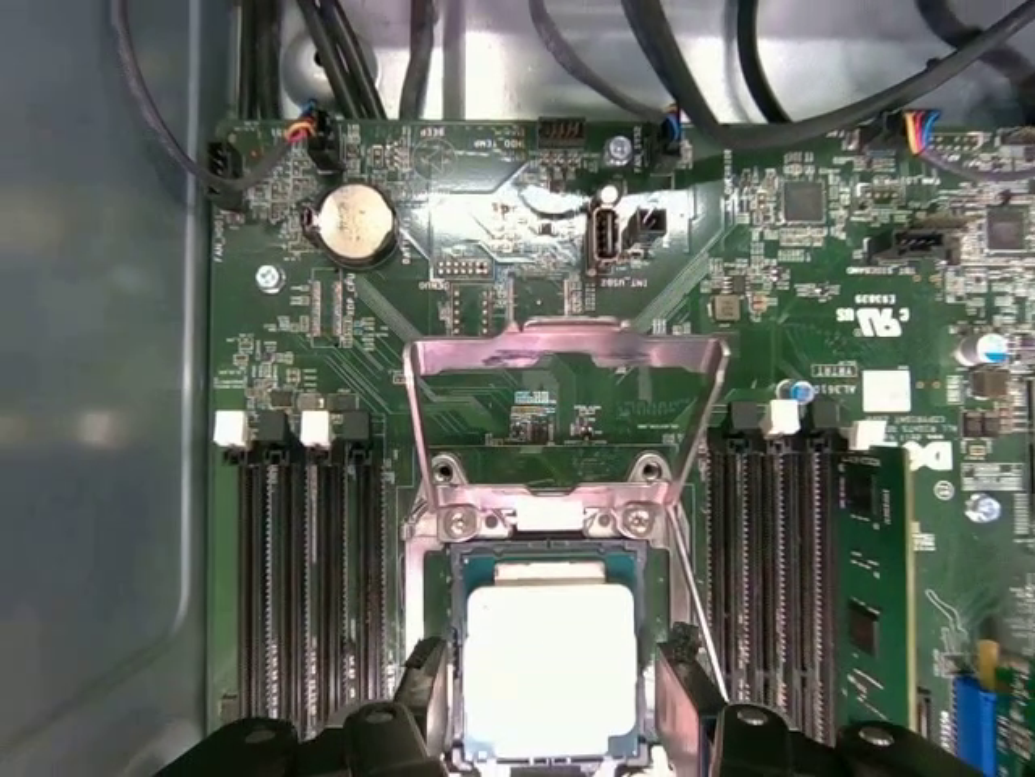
What distance is the round silver coin-cell battery from the camera at? Answer in a sentence. I'd say 168 millimetres.
How far into the scene is the silvery-grey metal top plate, counting from the camera? Answer in a sentence. It's about 164 millimetres away.
Not the pixel distance, the real one: how far is the round silver coin-cell battery seen at x=353, y=220 from the silvery-grey metal top plate seen at x=549, y=667? Tell me briefly. Roughly 126 millimetres.
I'm about to grab the round silver coin-cell battery. How wide is it? Tell me briefly. Something like 22 millimetres.
